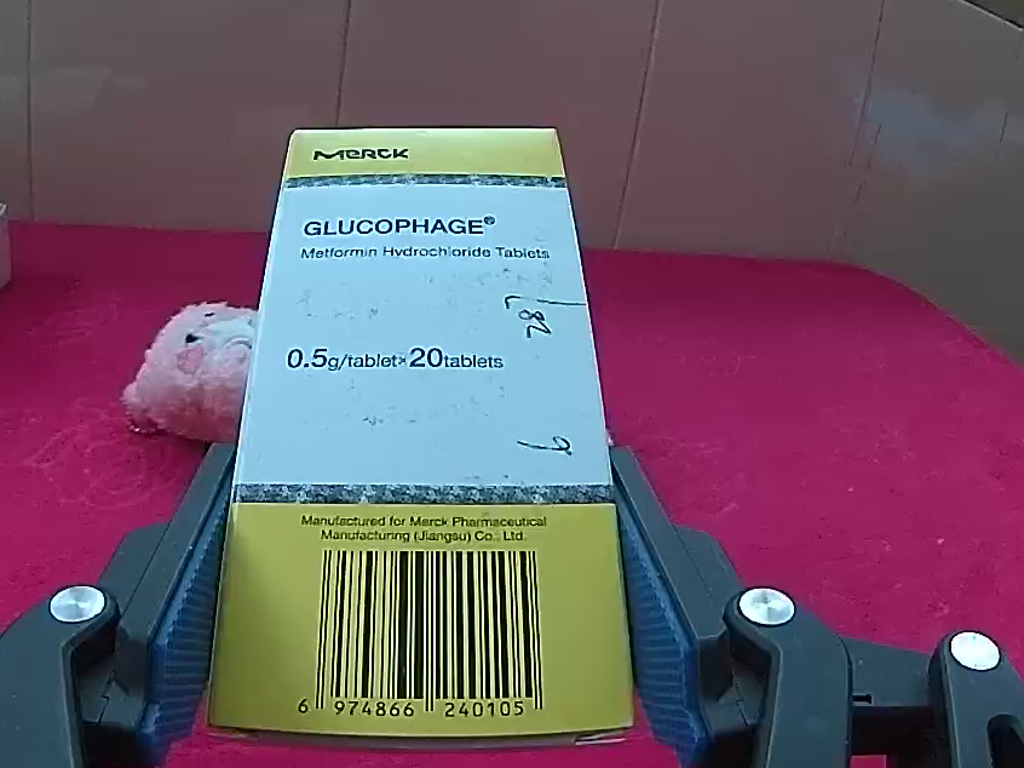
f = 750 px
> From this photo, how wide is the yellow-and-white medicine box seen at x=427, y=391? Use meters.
Approximately 0.055 meters.
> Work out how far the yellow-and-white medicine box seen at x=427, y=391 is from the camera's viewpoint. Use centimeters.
Estimated at 11.2 centimeters.
